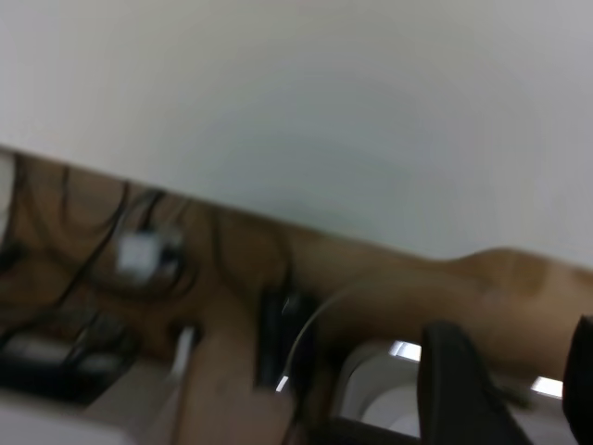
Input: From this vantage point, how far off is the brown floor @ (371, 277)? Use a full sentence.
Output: In camera coordinates, the brown floor @ (371, 277) has a depth of 1.35 meters.
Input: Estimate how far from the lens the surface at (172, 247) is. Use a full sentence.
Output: The surface at (172, 247) appears at a camera distance of 1.37 meters.
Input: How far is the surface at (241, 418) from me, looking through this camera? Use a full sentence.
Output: From the lens, the surface at (241, 418) is about 1.39 meters away.
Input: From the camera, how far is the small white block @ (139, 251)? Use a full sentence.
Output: From where the picture was taken, the small white block @ (139, 251) is about 1.37 meters away.
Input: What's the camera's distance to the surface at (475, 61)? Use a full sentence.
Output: The surface at (475, 61) appears at a camera distance of 0.43 meters.
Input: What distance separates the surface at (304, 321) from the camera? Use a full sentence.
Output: The depth at the surface at (304, 321) is 1.35 meters.
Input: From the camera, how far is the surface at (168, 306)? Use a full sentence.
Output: The range from the camera to the surface at (168, 306) is 1.38 meters.
